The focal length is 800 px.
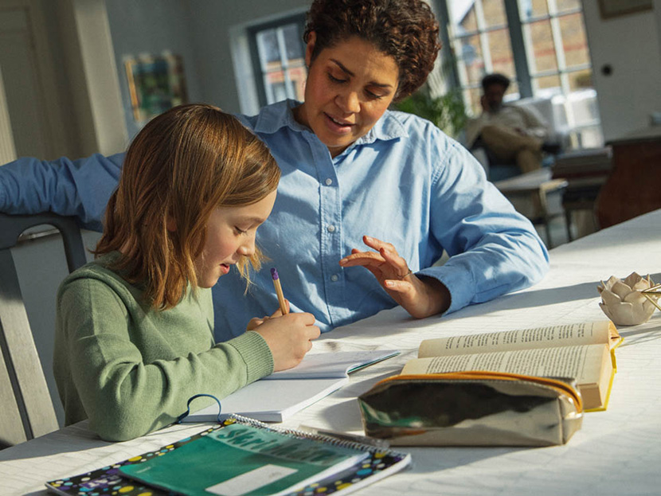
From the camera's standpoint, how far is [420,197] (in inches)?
64.2

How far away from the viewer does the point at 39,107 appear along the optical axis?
5.29 m

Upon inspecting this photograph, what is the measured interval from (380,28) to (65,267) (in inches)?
39.8

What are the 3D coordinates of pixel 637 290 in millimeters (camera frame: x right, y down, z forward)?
(426, 59, 1113)

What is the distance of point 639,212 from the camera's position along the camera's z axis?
3.77 m

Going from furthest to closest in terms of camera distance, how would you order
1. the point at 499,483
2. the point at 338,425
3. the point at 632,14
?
the point at 632,14
the point at 338,425
the point at 499,483

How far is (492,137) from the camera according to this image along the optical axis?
6719 mm

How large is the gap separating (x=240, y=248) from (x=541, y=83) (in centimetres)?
768

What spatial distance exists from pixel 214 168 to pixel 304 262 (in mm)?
494

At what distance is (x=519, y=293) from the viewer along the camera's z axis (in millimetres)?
1488

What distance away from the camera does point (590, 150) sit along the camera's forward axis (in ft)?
15.2

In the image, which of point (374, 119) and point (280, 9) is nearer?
point (374, 119)

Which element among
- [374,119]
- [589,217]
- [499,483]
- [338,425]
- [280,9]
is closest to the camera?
[499,483]

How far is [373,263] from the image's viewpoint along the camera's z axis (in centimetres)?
137

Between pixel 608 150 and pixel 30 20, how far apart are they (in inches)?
144

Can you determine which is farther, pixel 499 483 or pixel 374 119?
pixel 374 119

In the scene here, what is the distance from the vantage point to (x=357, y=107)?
149 centimetres

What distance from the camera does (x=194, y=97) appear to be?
925 centimetres

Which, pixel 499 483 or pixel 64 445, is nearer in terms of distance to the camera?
pixel 499 483

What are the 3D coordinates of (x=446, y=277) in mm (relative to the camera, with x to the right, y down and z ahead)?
(202, 51, 1396)

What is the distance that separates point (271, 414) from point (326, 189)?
0.73m

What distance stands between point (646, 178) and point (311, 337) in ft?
9.77

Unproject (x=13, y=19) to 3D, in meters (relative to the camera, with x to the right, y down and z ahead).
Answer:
(-2.00, -1.44, 5.06)
